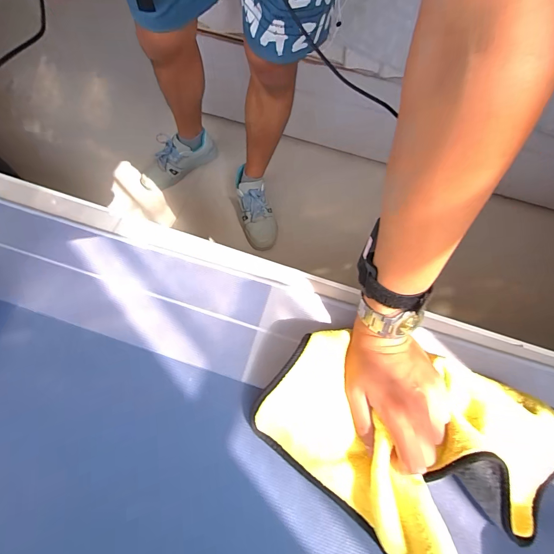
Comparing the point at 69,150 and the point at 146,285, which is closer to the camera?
the point at 146,285

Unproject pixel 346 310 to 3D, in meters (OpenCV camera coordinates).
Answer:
(0.083, 0.040, 0.390)

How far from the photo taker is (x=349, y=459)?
334 millimetres

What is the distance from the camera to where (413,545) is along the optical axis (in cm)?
27.5

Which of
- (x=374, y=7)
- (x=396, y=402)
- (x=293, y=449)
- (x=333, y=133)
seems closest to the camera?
(x=396, y=402)

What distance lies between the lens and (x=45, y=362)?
374mm

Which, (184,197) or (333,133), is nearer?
(333,133)

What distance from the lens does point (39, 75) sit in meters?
1.394

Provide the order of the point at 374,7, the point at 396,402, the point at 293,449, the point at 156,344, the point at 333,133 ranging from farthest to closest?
the point at 333,133 → the point at 374,7 → the point at 156,344 → the point at 293,449 → the point at 396,402

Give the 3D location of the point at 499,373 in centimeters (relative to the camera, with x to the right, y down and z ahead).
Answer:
(25.0, 10.7, 36.8)

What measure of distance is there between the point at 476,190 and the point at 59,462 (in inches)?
17.71

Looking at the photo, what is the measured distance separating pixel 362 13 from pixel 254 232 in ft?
2.051

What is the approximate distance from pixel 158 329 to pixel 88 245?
0.152 metres

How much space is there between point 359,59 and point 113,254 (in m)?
0.801

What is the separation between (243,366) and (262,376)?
24 millimetres

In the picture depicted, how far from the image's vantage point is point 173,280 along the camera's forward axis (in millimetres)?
407

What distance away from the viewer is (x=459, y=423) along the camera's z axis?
12.71 inches

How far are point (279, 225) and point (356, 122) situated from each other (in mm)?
408

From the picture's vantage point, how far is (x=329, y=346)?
0.343 metres

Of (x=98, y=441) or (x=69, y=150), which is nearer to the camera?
(x=98, y=441)

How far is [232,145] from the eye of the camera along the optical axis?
1.228 metres

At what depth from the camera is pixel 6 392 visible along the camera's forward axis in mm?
366

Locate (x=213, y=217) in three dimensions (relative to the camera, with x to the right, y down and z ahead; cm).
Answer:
(-21.7, -20.5, 110.5)
